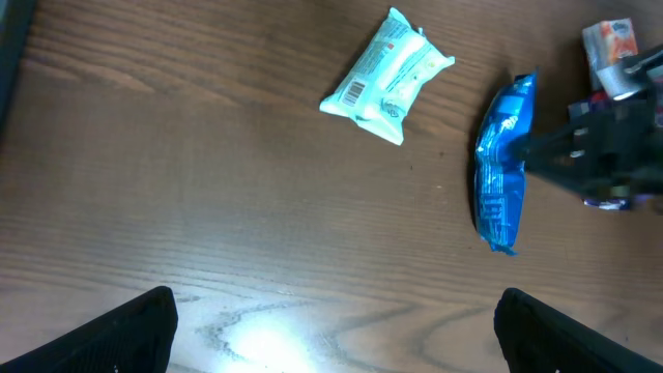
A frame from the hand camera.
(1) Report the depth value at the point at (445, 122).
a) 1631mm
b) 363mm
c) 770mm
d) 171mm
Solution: b) 363mm
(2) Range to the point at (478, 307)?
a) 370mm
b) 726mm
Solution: a) 370mm
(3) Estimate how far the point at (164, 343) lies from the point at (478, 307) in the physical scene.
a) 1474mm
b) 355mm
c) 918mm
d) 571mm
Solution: b) 355mm
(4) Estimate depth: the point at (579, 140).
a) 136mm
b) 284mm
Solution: b) 284mm
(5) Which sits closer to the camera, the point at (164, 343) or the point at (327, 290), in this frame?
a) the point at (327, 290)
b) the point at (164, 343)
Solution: b) the point at (164, 343)
